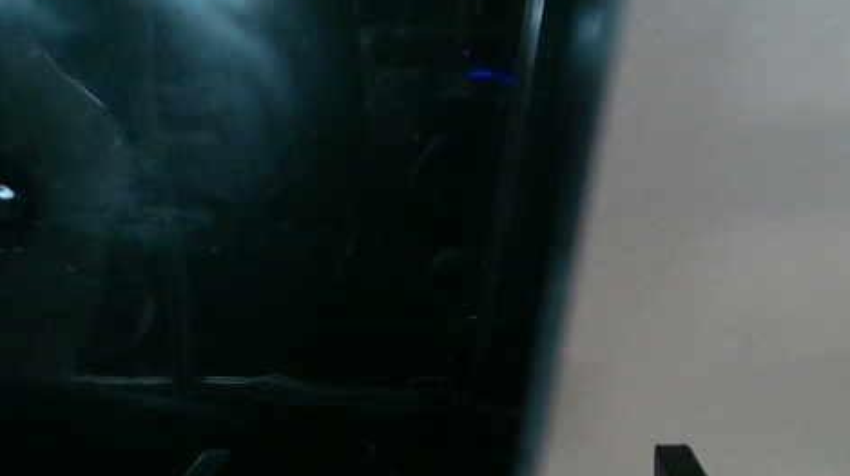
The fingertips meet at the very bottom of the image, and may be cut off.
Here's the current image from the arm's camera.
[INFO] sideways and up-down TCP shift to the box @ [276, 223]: left: 5.3 cm / up: 4.9 cm
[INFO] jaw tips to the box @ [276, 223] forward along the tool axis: 4.9 cm
